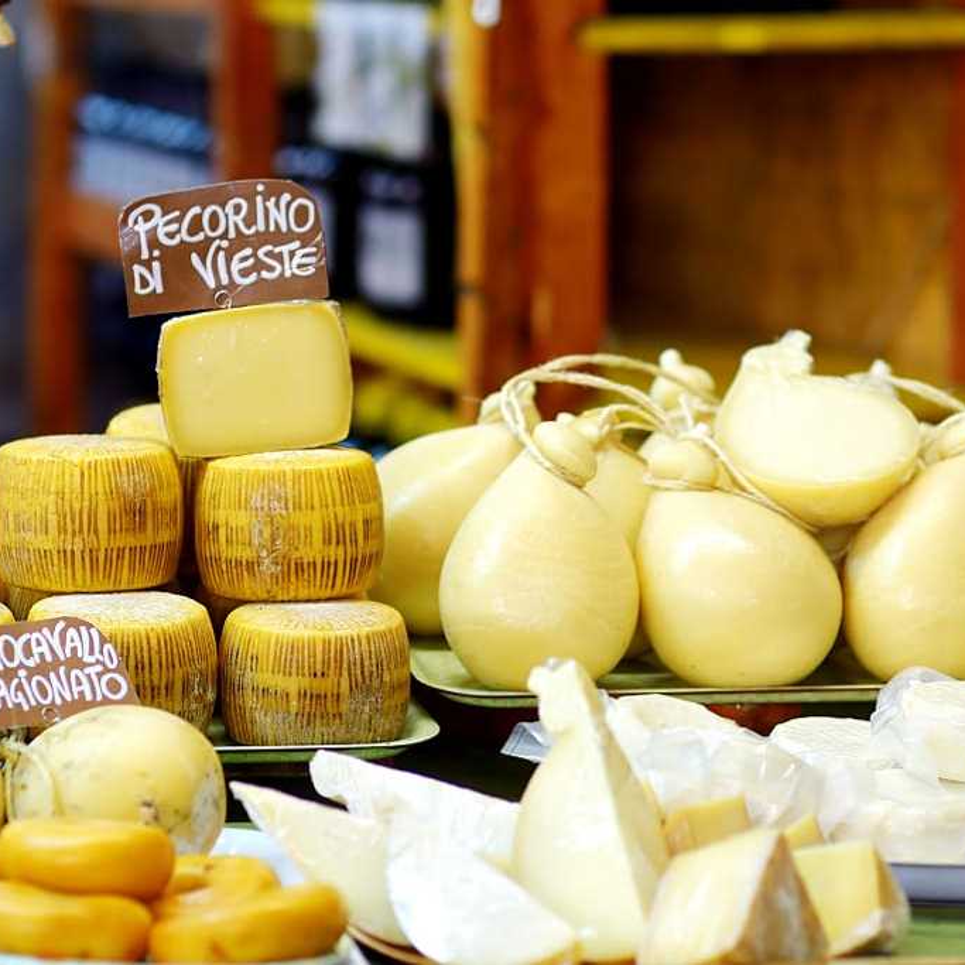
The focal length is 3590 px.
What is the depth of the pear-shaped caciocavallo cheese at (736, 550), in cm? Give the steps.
Endpoints: (700, 438), (700, 687)
Real size ~ 17.5 cm
Apparent size = 687 - 438 = 249 px
Distance = focal length * real size / apparent size = 3590 * 17.5 / 249 = 252.3 cm
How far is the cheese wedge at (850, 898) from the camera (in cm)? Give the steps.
Endpoints: (836, 841), (876, 949)
Real size ~ 6.7 cm
Apparent size = sqrt((876 - 836)**2 + (949 - 841)**2) = 115 px
Distance = focal length * real size / apparent size = 3590 * 6.7 / 115 = 209.2 cm
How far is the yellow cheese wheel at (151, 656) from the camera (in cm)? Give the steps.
Endpoints: (30, 608), (217, 693)
Real size ~ 13.8 cm
Apparent size = sqrt((217 - 30)**2 + (693 - 608)**2) = 205 px
Distance = focal length * real size / apparent size = 3590 * 13.8 / 205 = 241.7 cm
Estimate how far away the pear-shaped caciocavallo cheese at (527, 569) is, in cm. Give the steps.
Endpoints: (540, 423), (538, 665)
Real size ~ 16.9 cm
Apparent size = sqrt((540 - 538)**2 + (665 - 423)**2) = 242 px
Distance = focal length * real size / apparent size = 3590 * 16.9 / 242 = 250.7 cm
